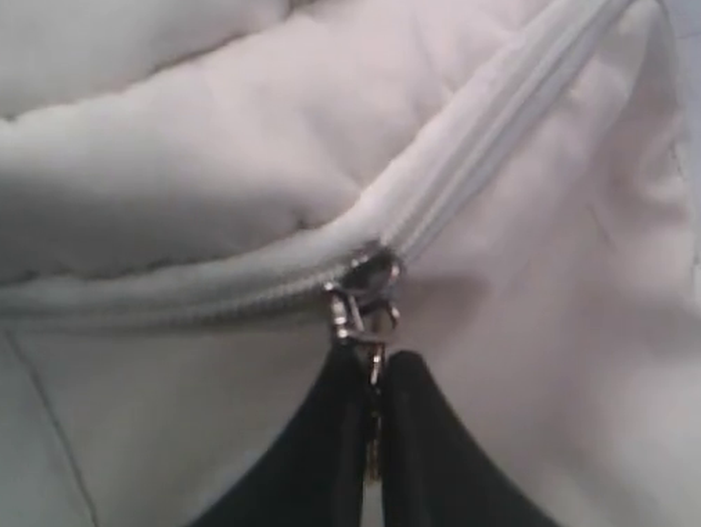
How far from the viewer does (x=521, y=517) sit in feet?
0.238

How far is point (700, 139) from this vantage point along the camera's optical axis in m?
0.511

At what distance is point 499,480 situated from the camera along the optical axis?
7.9 centimetres

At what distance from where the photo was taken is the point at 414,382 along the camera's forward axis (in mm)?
104

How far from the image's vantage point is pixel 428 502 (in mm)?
75

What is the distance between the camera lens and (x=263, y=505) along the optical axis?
0.241 feet

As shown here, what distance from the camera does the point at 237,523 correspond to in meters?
0.070

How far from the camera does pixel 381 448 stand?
0.104m

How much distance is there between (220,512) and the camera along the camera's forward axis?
0.233 ft

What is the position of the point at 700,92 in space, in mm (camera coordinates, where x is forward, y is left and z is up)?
(507, -266, 130)
